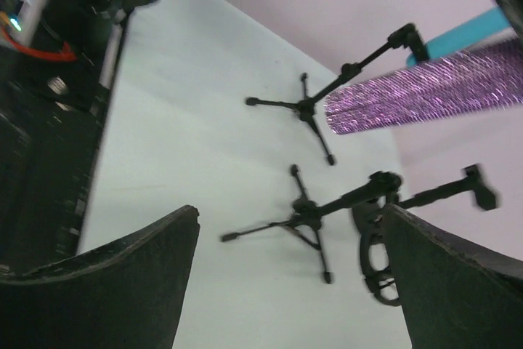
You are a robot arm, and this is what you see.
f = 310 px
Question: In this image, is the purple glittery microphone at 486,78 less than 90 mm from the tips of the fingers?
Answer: no

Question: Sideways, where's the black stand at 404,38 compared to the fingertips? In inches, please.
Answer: I'd say 6.5 in right.

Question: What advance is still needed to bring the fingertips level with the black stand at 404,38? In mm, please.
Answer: Roughly 361 mm.

